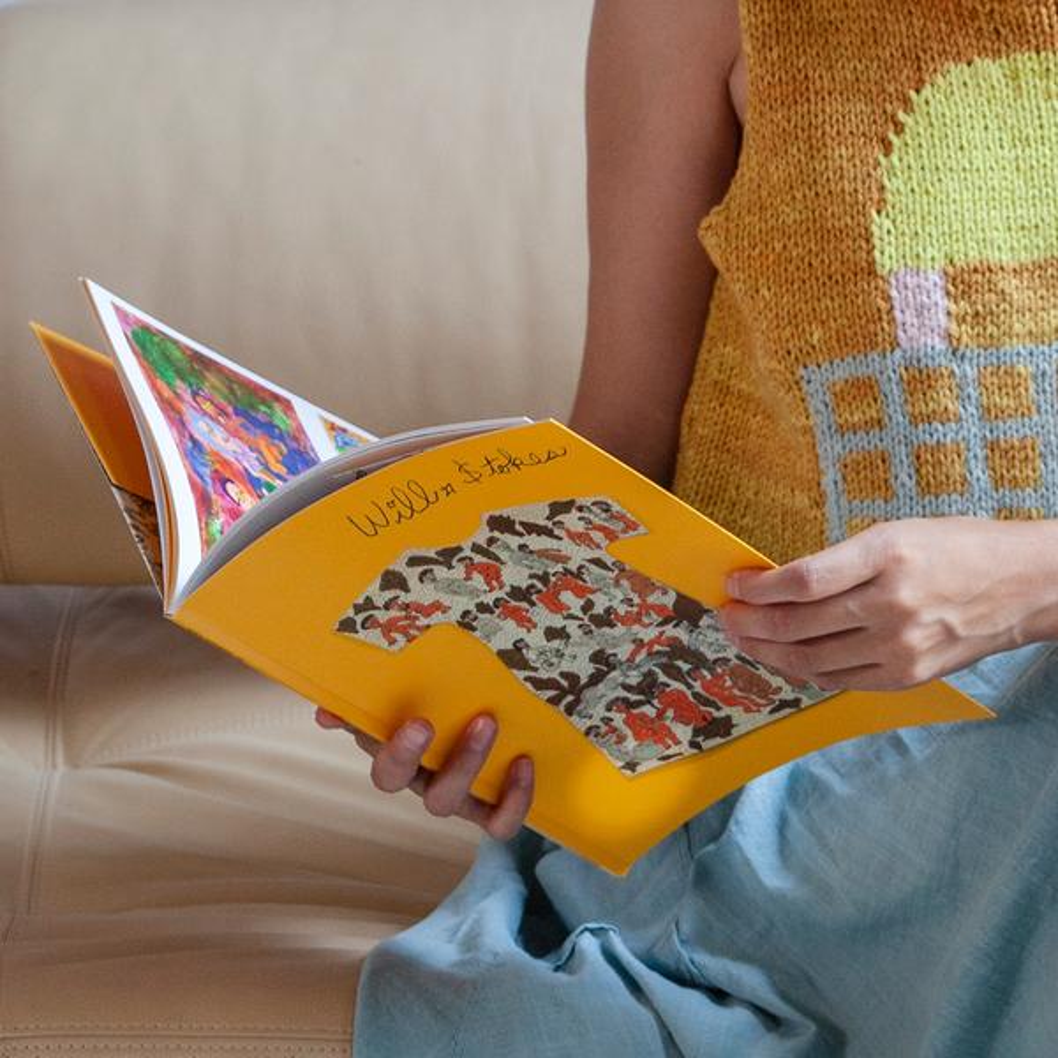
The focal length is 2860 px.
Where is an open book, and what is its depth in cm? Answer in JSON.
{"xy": [457, 586], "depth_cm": 99.3}
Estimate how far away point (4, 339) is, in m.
1.479
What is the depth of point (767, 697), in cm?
103.6
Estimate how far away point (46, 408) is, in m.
1.477
